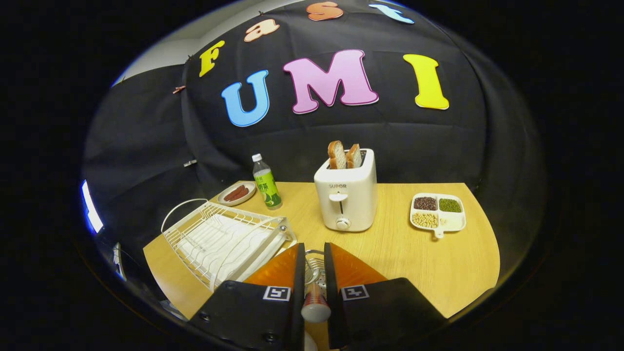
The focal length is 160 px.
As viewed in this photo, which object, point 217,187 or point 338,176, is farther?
point 217,187

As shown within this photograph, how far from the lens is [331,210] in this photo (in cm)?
34.6

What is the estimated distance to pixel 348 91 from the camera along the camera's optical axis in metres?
0.498

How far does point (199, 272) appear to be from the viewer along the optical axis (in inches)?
10.81

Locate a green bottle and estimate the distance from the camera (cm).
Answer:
(266, 183), 48.9 cm

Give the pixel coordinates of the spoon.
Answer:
(315, 304)

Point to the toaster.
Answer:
(345, 195)

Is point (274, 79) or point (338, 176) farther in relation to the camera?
point (274, 79)

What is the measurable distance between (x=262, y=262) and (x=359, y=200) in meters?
0.262

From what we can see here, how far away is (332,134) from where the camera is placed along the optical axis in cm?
60.9

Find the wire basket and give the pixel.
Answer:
[314,268]

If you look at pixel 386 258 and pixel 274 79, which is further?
pixel 274 79

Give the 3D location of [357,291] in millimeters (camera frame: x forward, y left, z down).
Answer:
(62, -21, 65)

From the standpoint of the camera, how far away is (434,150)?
500 millimetres

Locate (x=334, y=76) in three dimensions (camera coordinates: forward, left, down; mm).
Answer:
(479, -66, -460)

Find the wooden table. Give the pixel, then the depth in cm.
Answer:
(429, 258), 22.3 cm

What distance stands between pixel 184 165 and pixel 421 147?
1.409m

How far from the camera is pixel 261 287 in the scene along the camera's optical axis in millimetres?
64

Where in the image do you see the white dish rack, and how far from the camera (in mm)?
(226, 239), 400 mm

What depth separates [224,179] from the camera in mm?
1007

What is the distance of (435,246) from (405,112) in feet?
1.686

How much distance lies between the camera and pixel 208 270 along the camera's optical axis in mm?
281

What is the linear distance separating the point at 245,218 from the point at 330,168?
0.344 meters
